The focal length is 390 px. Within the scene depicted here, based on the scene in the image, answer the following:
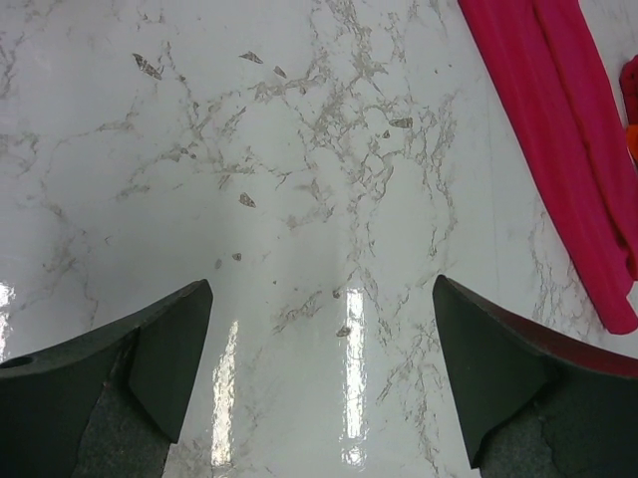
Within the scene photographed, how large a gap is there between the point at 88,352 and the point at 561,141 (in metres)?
0.470

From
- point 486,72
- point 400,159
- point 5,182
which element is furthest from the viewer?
point 486,72

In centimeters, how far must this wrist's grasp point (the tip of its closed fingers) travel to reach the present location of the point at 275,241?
9.3

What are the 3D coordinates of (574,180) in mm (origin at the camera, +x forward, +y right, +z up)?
(425, 275, 66)

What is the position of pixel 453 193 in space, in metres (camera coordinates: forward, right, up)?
(0.329, 0.108, 0.040)

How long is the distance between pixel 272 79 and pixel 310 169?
0.062 m

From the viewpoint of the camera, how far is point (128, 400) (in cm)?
8.7

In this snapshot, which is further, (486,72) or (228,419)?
(486,72)

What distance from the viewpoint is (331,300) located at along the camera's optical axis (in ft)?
0.829

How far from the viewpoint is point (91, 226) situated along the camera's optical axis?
18.5cm

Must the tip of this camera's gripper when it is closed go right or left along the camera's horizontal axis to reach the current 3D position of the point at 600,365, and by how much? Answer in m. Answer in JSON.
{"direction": "right", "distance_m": 0.051}

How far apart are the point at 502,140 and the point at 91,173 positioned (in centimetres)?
35.2

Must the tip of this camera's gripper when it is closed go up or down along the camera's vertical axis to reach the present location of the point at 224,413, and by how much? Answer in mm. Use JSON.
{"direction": "down", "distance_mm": 75}

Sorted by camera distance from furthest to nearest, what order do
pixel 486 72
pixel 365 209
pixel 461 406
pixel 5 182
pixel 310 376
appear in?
pixel 486 72, pixel 365 209, pixel 310 376, pixel 5 182, pixel 461 406

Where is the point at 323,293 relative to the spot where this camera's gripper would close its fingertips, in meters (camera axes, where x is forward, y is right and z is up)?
(0.101, 0.001, -0.015)

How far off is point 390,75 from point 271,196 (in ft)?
0.491

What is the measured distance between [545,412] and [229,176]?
193 mm

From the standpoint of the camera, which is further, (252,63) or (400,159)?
(400,159)

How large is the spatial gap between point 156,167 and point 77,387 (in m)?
0.156

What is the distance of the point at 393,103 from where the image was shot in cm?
30.4

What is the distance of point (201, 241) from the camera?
8.38 inches

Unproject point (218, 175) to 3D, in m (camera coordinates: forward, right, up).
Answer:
(0.222, -0.060, 0.037)

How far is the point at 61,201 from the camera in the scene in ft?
0.590

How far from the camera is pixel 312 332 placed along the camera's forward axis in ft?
0.796

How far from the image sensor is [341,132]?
273mm

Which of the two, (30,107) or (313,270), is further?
(313,270)

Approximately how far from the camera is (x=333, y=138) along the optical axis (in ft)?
0.882
